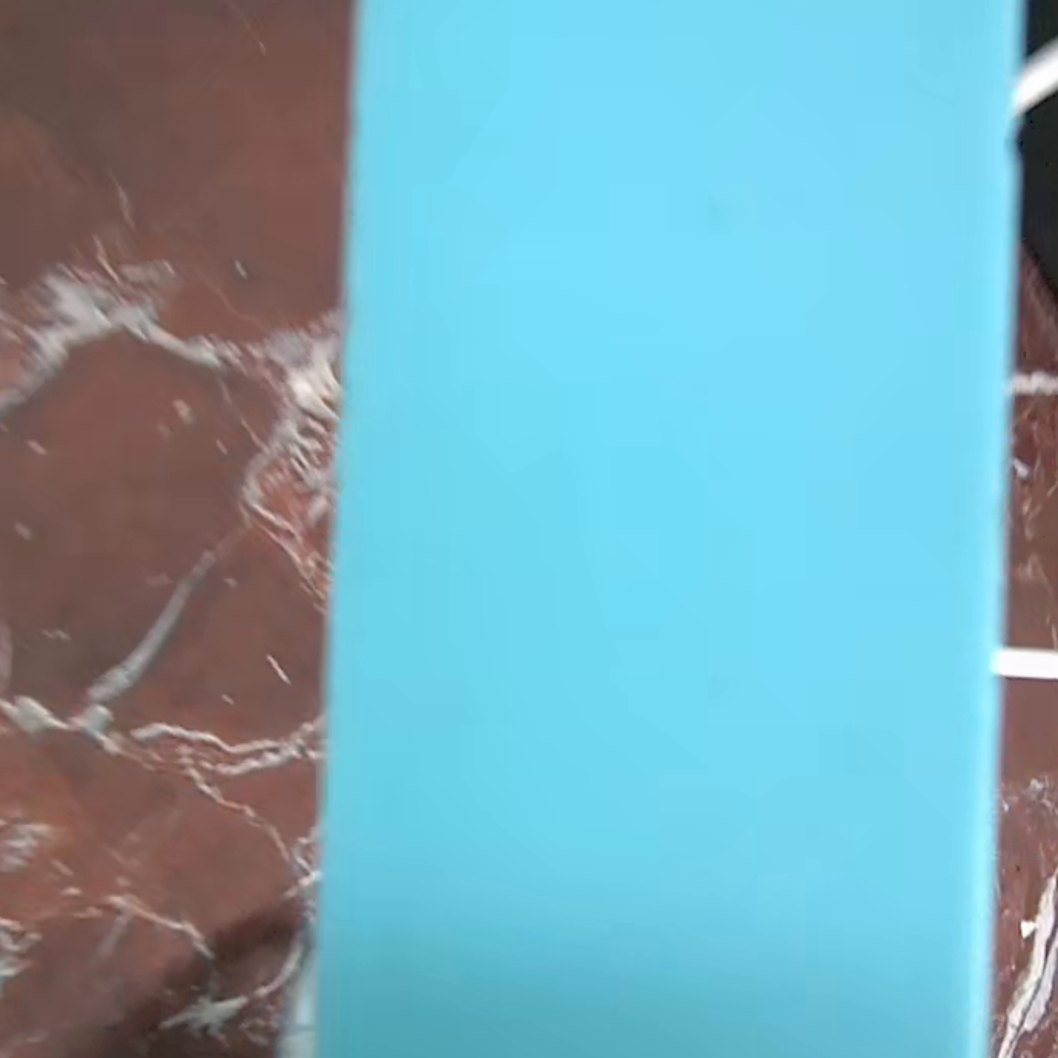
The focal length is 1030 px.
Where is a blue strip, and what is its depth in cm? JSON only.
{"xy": [685, 46], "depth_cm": 4.6}
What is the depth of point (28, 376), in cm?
27.5
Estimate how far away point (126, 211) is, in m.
0.299
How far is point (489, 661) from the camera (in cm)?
4.6
